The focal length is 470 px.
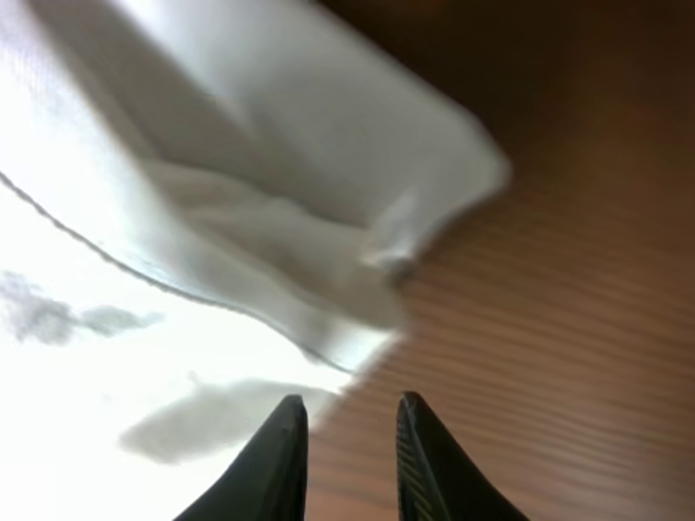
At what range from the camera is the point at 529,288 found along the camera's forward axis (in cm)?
12.9

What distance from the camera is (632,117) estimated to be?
112 mm

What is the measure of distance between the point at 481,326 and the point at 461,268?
2.0cm

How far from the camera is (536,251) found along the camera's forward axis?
0.124 metres

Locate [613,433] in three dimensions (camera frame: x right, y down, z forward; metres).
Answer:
(0.090, 0.058, 0.157)

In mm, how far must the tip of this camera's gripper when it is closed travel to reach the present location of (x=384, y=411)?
50

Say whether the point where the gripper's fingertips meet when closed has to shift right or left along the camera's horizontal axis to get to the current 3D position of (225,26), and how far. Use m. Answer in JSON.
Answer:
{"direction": "left", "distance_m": 0.025}

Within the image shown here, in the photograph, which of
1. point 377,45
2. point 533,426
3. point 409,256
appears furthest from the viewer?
point 533,426

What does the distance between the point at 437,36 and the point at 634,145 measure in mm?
57

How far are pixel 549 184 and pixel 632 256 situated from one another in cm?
3.5

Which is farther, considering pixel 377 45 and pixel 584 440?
pixel 584 440

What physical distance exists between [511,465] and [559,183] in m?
0.098

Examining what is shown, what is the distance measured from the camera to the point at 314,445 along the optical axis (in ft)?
0.473

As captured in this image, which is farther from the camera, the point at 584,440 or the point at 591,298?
the point at 584,440

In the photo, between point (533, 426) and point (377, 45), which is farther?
point (533, 426)

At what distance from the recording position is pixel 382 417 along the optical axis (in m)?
0.143

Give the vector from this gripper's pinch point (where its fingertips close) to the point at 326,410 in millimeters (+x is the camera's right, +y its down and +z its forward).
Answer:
(-7, 10, 44)

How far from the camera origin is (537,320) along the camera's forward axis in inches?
5.28

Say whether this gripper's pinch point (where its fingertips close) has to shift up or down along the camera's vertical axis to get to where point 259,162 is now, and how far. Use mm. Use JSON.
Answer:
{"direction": "up", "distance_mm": 57}

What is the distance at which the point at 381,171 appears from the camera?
111 mm

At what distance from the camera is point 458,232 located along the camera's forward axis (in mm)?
120

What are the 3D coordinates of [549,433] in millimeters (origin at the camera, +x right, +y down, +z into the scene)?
(66, 57, 153)

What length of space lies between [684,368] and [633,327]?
0.028m

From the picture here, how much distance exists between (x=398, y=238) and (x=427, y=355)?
0.038m

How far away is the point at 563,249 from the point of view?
0.125 m

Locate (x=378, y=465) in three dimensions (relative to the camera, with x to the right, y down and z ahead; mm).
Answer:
(10, 66, 151)

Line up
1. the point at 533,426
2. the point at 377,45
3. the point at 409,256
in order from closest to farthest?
the point at 377,45
the point at 409,256
the point at 533,426
